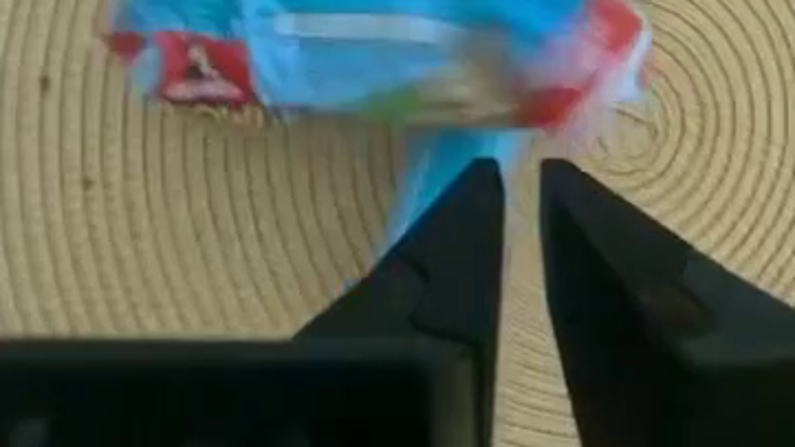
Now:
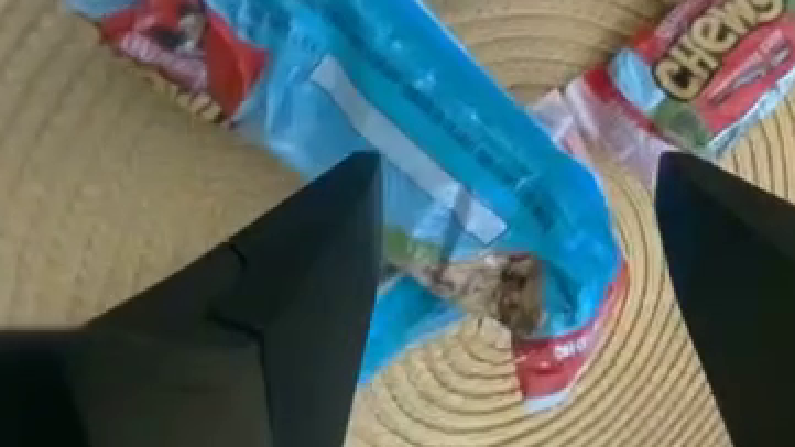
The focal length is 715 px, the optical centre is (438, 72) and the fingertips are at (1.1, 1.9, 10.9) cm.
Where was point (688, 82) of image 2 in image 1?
out of view
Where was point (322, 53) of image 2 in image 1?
[276, 13]
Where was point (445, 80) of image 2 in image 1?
out of view
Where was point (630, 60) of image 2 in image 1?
out of view
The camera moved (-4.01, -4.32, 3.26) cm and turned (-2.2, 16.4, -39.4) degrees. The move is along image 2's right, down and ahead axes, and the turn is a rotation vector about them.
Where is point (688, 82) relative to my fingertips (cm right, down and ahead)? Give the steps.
Match in image 1: out of view, so can't triangulate
Estimated depth ≈ 15.5 cm
Right of the camera = (x − centre x) × depth ÷ focal length = (688 − 438) × 15.5 ÷ 715 = 5.4 cm
Down from the camera = (y − centre y) × depth ÷ focal length = (82 − 72) × 15.5 ÷ 715 = 0.2 cm
Offset = (right, down, depth) − fingertips = (5.4, 0.2, 15.5) − (1.1, 1.9, 10.9) = (4.3, -1.7, 4.6) cm
Is that point where the fingertips would close? no
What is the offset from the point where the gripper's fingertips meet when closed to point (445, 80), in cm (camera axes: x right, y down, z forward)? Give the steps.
Match in image 1: out of view, so can't triangulate
Estimated depth ≈ 10.5 cm
Right of the camera = (x − centre x) × depth ÷ focal length = (445 − 438) × 10.5 ÷ 715 = 0.1 cm
Down from the camera = (y − centre y) × depth ÷ focal length = (80 − 72) × 10.5 ÷ 715 = 0.1 cm
Offset = (right, down, depth) − fingertips = (0.1, 0.1, 10.5) − (1.1, 1.9, 10.9) = (-1.0, -1.8, -0.4) cm
Is that point where the fingertips would close? maybe
